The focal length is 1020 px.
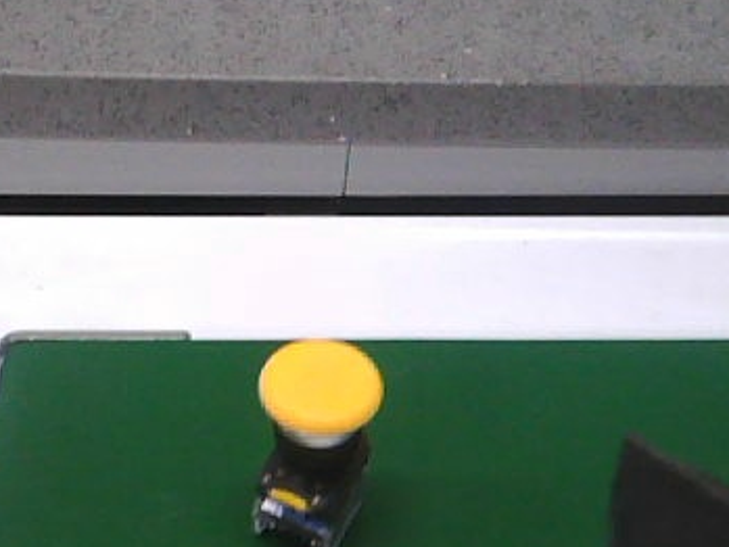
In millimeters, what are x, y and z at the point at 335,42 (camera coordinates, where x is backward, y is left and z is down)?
(-565, 16, -126)

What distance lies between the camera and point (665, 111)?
570 millimetres

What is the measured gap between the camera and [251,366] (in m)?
0.416

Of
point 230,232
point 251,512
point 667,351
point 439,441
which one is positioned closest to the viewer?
point 251,512

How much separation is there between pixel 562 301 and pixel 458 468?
0.200 meters

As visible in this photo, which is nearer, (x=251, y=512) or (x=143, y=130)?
(x=251, y=512)

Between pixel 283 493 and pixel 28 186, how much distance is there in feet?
1.045

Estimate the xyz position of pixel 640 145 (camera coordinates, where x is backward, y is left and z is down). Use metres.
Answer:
(-0.590, -0.153, -0.071)

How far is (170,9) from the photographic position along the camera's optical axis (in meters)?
0.578

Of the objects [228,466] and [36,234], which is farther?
[36,234]

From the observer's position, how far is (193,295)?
1.783 feet

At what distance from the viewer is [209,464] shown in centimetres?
37.7

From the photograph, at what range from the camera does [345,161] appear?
586 mm

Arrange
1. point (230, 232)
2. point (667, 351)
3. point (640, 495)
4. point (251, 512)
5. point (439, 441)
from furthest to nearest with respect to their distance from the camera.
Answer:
point (230, 232), point (667, 351), point (439, 441), point (251, 512), point (640, 495)

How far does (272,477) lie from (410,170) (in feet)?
0.962

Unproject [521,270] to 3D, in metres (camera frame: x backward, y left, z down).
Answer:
(-0.582, -0.087, -0.002)

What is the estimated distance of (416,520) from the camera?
366mm

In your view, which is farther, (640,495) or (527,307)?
(527,307)

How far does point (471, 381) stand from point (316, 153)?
207mm

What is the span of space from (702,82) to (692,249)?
9.9 cm

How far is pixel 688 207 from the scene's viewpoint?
63.5cm

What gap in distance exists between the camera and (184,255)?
0.567 meters
